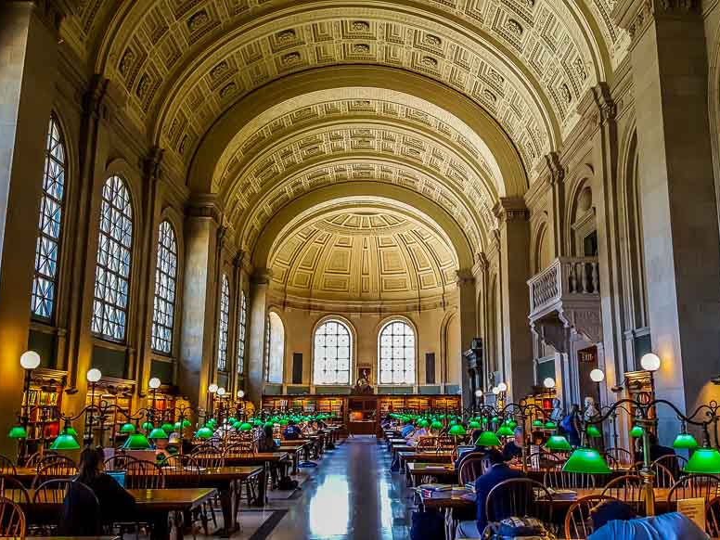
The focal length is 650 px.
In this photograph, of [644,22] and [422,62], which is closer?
[644,22]

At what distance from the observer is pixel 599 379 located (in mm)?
13447

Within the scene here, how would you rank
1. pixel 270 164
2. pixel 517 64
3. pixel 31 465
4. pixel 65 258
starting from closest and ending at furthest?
pixel 31 465
pixel 65 258
pixel 517 64
pixel 270 164

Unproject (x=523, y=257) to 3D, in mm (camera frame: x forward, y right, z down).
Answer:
(22234, 5581, -427)

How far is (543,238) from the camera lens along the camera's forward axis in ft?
70.1

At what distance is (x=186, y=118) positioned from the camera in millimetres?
21031

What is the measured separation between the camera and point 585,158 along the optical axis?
16.5 m

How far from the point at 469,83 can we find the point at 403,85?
2419mm

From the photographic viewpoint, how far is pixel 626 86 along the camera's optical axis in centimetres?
1382

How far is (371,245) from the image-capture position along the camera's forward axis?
128 ft

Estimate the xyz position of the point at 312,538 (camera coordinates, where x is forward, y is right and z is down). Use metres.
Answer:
(8.76, -0.64, 3.60)

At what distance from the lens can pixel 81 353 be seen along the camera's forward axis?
13.9 metres

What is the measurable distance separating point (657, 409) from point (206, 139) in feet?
55.4

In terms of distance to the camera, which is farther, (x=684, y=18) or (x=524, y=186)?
(x=524, y=186)

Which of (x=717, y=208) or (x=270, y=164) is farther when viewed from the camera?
(x=270, y=164)

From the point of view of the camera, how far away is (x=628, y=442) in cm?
1263

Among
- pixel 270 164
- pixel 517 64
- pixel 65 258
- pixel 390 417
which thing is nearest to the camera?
pixel 65 258

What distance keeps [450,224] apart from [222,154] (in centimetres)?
1324

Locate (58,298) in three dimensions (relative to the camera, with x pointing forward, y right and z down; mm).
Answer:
(13400, -6172, 580)

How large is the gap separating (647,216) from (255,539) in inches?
321

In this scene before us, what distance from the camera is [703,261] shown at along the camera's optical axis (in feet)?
33.8

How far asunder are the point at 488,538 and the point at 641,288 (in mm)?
11168

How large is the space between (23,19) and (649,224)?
11.3m
